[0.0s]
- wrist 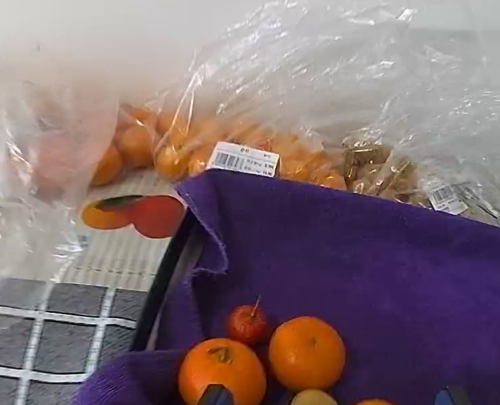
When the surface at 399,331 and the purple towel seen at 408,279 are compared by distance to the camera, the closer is the surface at 399,331.
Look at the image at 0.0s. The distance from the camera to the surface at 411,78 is 36.4 centimeters.
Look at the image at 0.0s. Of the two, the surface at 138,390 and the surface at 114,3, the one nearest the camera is the surface at 138,390.
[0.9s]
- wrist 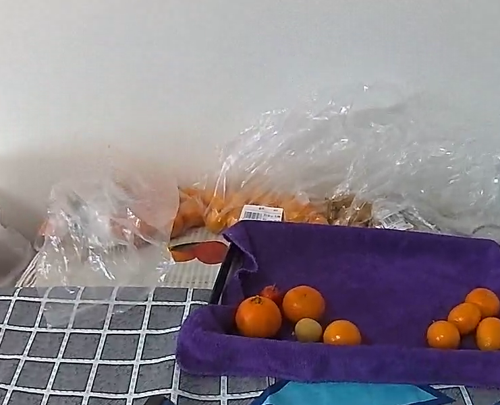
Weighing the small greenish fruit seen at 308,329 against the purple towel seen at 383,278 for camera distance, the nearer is the small greenish fruit.
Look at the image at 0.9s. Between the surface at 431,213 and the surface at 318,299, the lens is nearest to the surface at 318,299.
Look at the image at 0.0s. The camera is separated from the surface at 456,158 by 35.1 centimeters.
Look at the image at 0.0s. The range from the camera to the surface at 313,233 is 30.1 centimeters.
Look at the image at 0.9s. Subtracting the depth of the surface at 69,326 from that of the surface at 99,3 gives 14.7 centimeters.
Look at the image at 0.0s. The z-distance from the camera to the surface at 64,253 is 23.0 centimeters.
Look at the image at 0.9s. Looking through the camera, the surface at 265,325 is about 36.1 centimeters away.
